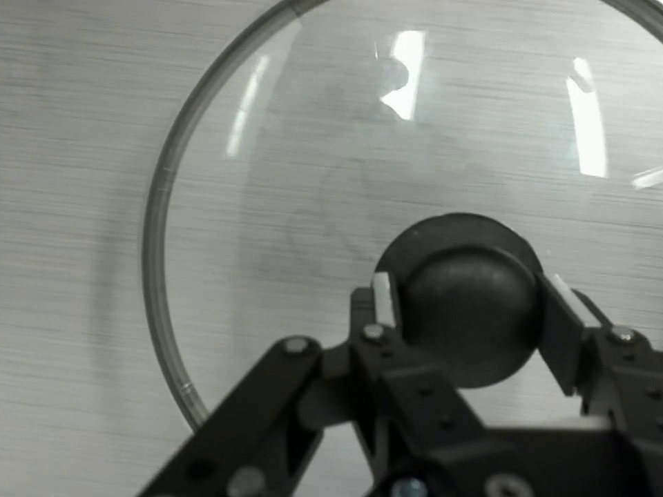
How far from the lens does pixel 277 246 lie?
0.303m

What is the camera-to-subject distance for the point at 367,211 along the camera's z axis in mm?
292

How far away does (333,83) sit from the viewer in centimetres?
28.1

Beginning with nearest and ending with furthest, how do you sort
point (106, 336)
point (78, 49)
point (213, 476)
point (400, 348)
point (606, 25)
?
point (213, 476) < point (400, 348) < point (606, 25) < point (78, 49) < point (106, 336)

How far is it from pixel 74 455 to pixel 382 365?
31.2cm

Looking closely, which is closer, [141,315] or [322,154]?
[322,154]

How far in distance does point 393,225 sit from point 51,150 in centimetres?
20.4

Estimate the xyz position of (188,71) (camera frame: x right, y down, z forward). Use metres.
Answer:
(-0.079, -0.099, 0.291)

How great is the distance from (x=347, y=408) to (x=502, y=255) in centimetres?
6.9

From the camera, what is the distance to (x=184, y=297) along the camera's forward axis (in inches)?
12.45

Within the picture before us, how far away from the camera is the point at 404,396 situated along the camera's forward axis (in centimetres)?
9.5

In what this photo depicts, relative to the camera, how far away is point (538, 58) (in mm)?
265

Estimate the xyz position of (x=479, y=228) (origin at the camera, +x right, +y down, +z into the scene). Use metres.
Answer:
(0.048, -0.007, 0.160)

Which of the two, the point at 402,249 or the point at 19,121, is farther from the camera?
the point at 19,121

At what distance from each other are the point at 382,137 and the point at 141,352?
198 mm

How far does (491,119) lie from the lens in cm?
27.4

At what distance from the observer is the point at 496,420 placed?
30.7cm

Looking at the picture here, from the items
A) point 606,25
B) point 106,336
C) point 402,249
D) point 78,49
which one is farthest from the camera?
point 106,336

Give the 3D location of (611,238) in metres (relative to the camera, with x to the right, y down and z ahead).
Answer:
(0.159, -0.006, 0.277)

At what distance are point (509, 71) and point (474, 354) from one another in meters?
0.183

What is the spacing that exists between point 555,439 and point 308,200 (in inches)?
8.71

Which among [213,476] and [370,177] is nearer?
[213,476]

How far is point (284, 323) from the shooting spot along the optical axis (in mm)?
311
